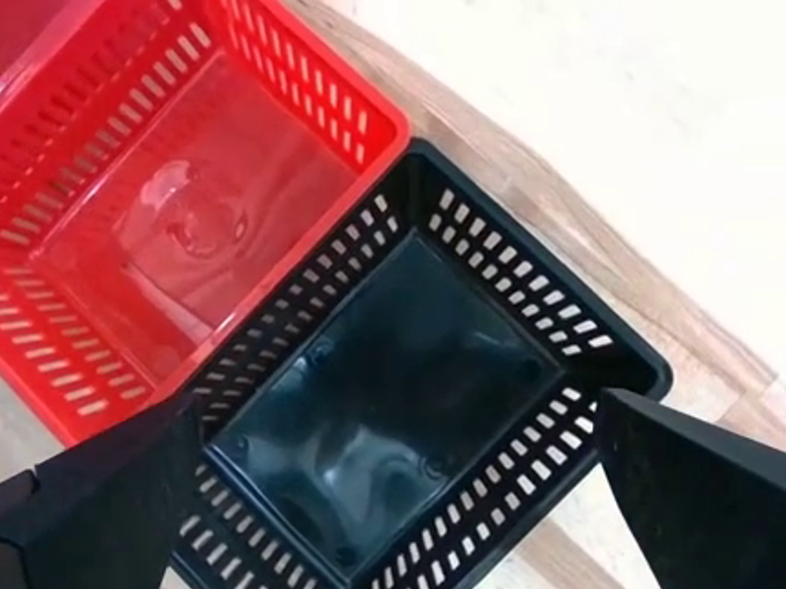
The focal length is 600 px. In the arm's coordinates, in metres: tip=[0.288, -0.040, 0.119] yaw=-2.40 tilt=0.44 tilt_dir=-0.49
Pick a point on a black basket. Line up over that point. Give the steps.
Black basket: pixel (405, 391)
Where the gripper would land: (430, 387)
Offset right in the picture ≈ -0.011 m
Offset up in the picture ≈ -0.001 m
Picture right, in the arm's axes = (cos(yaw), sin(yaw)) = (cos(-2.40), sin(-2.40)) = (-0.737, -0.675)
Picture up, in the arm's axes = (-sin(yaw), cos(yaw)) = (0.675, -0.737)
Move = offset right × picture right + offset up × picture up = -0.011 × (-0.737, -0.675) + (-0.001) × (0.675, -0.737) = (0.007, 0.008) m
Goal = tip + move = (0.288, -0.040) + (0.007, 0.008) = (0.295, -0.032) m
Distance to move = √(0.007² + 0.008²) = 0.011 m
Lined up to begin with (within 0.02 m)? 0.011 < 0.02, so yes
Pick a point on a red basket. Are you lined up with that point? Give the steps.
Red basket: pixel (168, 217)
Where the gripper would land: (430, 387)
Offset right in the picture ≈ -0.109 m
Offset up in the picture ≈ 0.070 m
Picture right, in the arm's axes = (cos(yaw), sin(yaw)) = (cos(-2.40), sin(-2.40)) = (-0.737, -0.675)
Picture up, in the arm's axes = (-sin(yaw), cos(yaw)) = (0.675, -0.737)
Move = offset right × picture right + offset up × picture up = -0.109 × (-0.737, -0.675) + 0.070 × (0.675, -0.737) = (0.128, 0.022) m
Goal = tip + move = (0.288, -0.040) + (0.128, 0.022) = (0.416, -0.018) m
Distance to move = √(0.128² + 0.022²) = 0.130 m
Lined up (within 0.02 m)? 0.130 ≥ 0.02, so no
